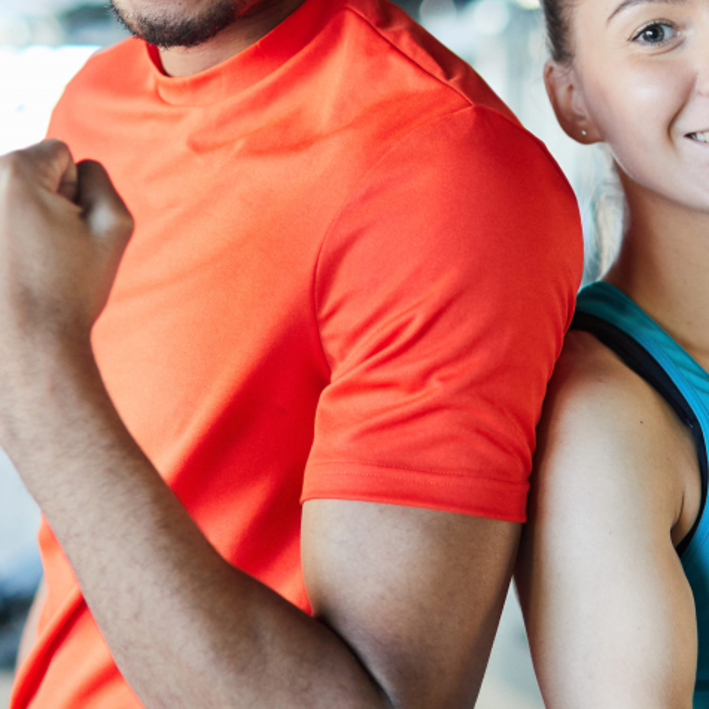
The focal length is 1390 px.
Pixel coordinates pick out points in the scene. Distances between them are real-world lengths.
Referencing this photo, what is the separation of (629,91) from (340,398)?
15.6 inches

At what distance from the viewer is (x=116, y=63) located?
47.5 inches

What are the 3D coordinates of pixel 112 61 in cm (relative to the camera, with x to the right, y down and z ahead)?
(-21, -26, 122)

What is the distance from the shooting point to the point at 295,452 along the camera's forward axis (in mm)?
954

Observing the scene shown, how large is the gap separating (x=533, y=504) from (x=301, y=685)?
24 cm

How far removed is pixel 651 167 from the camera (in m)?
1.11

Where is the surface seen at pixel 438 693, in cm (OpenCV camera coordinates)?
(5, 19, 81)

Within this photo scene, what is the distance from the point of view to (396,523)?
2.68ft

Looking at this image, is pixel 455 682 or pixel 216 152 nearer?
pixel 455 682

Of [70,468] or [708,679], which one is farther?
[708,679]

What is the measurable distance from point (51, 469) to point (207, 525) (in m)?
0.18

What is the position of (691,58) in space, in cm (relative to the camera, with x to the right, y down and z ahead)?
(26, -23, 107)

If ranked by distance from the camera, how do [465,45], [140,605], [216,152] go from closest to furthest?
[140,605], [216,152], [465,45]

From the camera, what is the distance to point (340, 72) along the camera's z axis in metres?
0.97

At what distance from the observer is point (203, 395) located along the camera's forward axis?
97 cm

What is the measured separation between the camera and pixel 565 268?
2.90 ft

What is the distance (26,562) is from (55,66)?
12.7 meters

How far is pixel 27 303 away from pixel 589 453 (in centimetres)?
38

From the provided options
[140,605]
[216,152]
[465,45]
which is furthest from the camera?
[465,45]

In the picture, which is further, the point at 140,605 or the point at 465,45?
the point at 465,45

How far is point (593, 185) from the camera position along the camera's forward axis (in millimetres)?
1351

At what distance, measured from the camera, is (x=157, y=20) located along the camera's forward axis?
3.31 feet

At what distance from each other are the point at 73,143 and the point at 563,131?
432mm
